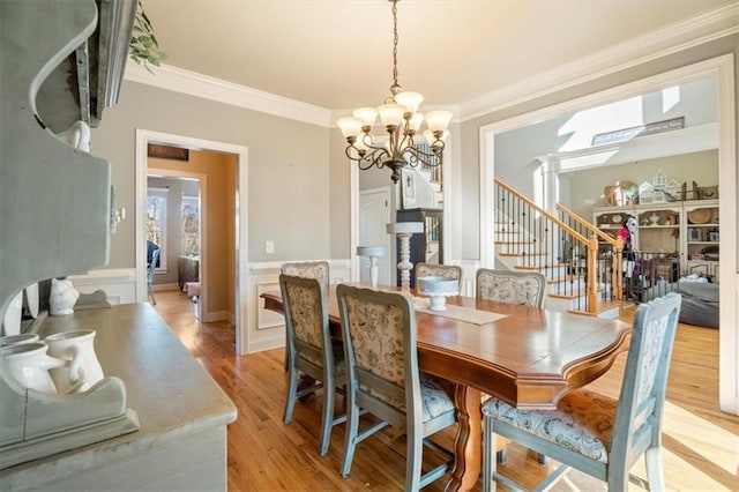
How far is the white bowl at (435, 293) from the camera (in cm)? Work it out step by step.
Edge pixels: (416, 287), (459, 287)
Real size ≈ 24.4 cm
Size in the image = 459 - 416 = 43 px
Focal length ≈ 370 px
Distance = focal length × real size / size in the image = 370 × 24.4 / 43 = 210.0 cm
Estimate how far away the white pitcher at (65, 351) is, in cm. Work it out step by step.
Edge pixels: (68, 331), (80, 392)
Real size ≈ 11.9 cm
Size in the image = √((80 - 68)² + (392 - 331)²) = 62 px
Distance = focal length × real size / size in the image = 370 × 11.9 / 62 = 71.0 cm
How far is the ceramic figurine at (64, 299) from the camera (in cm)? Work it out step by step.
Edge pixels: (63, 278), (63, 315)
Real size ≈ 16.7 cm
Size in the image = 315 - 278 = 37 px
Distance = focal length × real size / size in the image = 370 × 16.7 / 37 = 167.0 cm
